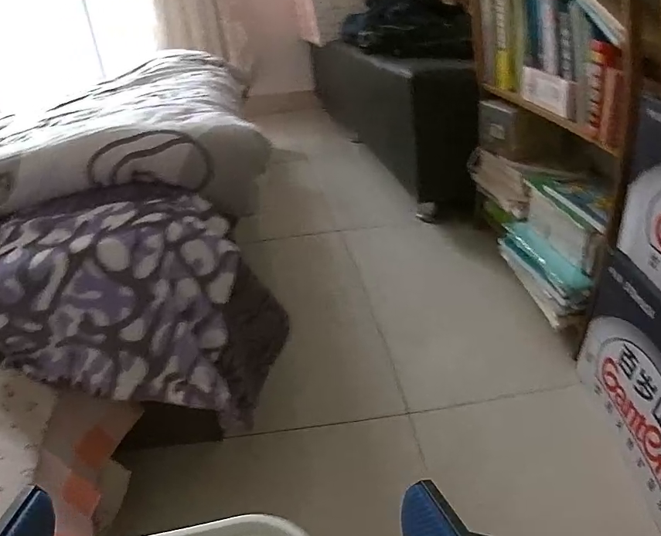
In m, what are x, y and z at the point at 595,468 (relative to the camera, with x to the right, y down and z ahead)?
(0.404, 0.259, 0.576)

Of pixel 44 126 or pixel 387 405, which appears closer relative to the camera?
pixel 387 405

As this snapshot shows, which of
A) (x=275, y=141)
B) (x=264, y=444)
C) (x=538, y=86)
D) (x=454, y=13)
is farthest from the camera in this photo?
(x=275, y=141)

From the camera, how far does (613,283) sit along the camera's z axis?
62.2 cm

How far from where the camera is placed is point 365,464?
2.005 ft

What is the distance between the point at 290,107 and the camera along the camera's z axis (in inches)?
93.71

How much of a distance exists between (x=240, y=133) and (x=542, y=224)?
556 mm

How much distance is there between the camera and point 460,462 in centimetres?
60.7

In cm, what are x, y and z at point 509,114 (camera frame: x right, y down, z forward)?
(37.2, -32.1, 89.5)

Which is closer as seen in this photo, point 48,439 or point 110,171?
point 48,439

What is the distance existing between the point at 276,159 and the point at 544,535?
1495mm

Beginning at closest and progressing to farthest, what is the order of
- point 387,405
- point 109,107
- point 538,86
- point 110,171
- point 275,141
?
point 110,171, point 387,405, point 538,86, point 109,107, point 275,141

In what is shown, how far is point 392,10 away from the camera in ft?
4.218

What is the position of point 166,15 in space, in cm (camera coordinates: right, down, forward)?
(-70.6, -127.9, 200.8)

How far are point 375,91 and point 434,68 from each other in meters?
0.302

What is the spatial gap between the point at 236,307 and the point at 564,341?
626mm

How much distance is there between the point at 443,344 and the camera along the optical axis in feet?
2.682

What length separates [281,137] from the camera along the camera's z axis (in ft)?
6.425

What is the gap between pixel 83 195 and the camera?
21.01 inches

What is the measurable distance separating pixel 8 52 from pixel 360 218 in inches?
86.79

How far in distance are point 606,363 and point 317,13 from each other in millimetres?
1630

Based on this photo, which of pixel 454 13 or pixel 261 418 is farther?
pixel 454 13

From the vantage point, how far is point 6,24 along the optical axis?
191.4 cm
